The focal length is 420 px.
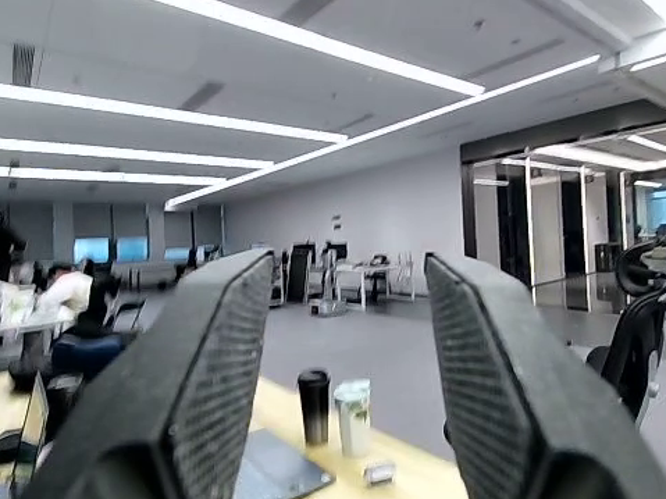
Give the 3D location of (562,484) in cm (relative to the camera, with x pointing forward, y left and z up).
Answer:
(5.0, -2.8, -2.8)

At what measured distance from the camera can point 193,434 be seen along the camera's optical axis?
0.193 ft

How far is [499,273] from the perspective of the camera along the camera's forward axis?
0.248ft

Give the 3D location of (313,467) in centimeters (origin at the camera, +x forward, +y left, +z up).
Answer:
(88.3, 4.0, -45.7)

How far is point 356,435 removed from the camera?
3.125 feet

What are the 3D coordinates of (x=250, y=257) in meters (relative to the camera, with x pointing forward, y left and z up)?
(0.087, 0.017, -0.002)

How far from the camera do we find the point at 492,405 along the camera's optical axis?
6.1 centimetres

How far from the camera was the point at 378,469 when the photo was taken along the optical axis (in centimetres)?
82.9

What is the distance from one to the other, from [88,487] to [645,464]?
6.2cm

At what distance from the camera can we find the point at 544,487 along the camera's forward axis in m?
0.050

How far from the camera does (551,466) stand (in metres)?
0.049

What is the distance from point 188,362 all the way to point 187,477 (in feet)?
0.049

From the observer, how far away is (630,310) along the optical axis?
1055mm

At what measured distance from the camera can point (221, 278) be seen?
0.076 m
